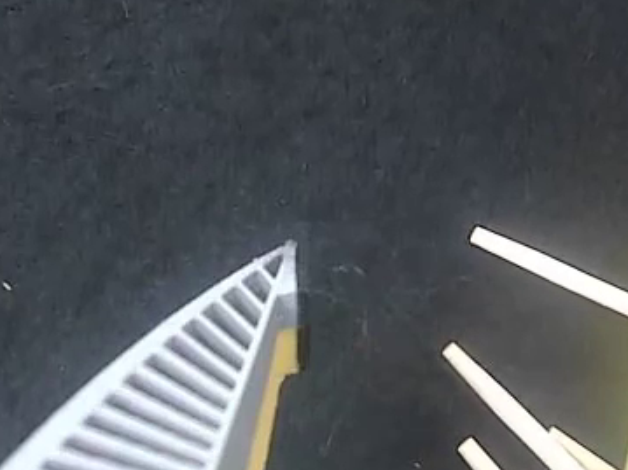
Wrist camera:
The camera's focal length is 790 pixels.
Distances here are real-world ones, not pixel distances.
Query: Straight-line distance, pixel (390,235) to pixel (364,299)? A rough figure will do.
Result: Just about 2 centimetres.
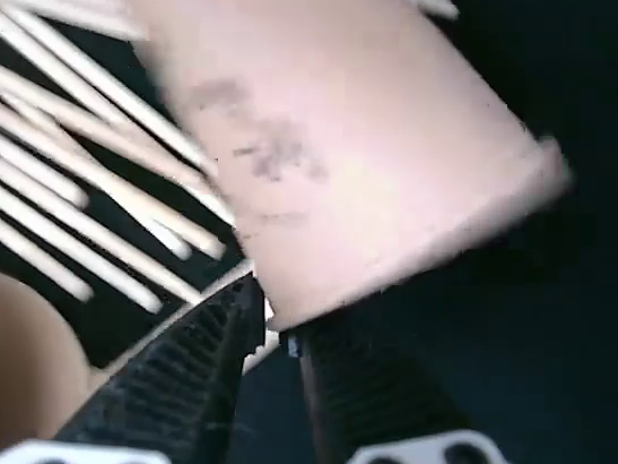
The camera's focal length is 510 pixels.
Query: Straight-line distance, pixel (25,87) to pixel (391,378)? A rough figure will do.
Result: Just about 14 centimetres.
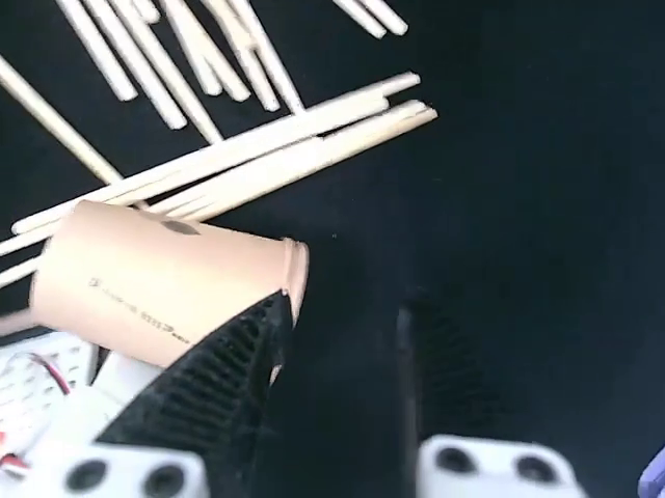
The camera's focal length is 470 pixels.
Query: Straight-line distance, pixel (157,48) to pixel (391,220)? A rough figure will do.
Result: Just about 13 centimetres.
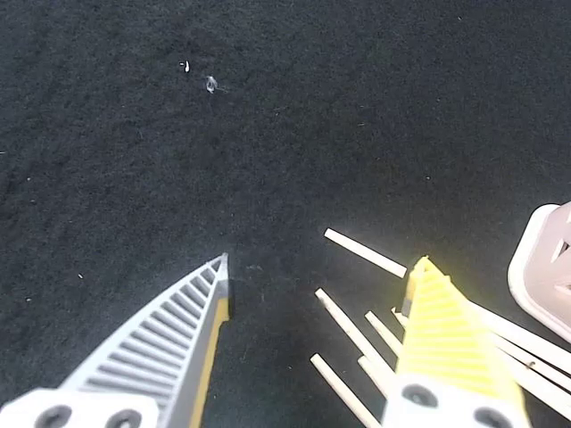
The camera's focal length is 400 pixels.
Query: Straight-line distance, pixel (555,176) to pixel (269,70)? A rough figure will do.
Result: Just about 19 centimetres.
